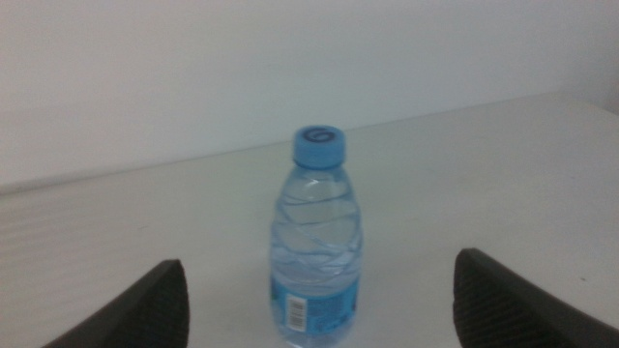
so where's the bottle relative to the camera? x, y, z please, in centimeters, axes x right, y down, z forward. (0.5, 3.9, 27.6)
